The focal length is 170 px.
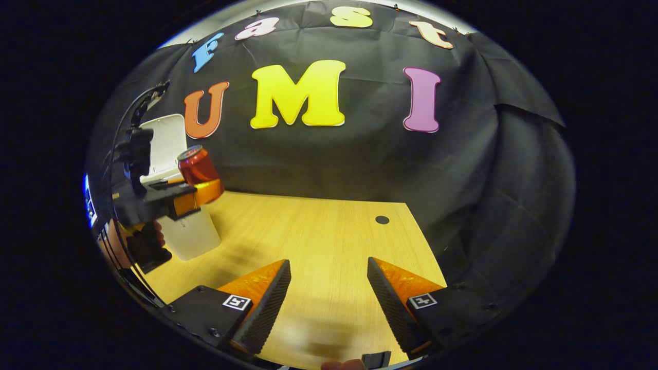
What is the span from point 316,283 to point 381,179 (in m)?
0.473

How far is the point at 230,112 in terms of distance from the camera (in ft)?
1.614

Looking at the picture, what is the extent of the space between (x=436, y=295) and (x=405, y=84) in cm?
61.9

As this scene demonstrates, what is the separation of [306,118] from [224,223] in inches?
20.38

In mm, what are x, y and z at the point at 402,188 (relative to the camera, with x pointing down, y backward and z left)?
(-6, -625, -297)

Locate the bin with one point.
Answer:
[191,239]

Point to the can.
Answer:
(195, 165)

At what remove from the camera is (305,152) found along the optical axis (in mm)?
565

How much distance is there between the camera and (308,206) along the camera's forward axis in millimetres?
663

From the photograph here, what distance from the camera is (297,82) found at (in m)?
0.435

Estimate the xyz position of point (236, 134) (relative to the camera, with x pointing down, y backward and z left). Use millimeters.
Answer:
(-248, -538, 370)

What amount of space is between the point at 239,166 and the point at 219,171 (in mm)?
136

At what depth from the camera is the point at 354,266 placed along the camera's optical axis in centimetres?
39.1

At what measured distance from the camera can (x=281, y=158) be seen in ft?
1.926

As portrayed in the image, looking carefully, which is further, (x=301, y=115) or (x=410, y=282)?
(x=301, y=115)

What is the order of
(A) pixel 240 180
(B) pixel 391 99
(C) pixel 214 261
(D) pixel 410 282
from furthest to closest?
(A) pixel 240 180
(B) pixel 391 99
(C) pixel 214 261
(D) pixel 410 282

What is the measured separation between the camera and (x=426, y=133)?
476 millimetres

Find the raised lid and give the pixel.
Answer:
(165, 141)

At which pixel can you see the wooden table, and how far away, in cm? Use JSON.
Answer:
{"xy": [318, 241], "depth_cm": 47.9}

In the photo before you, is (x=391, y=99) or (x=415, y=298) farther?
(x=391, y=99)

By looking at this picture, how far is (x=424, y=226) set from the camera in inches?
27.20
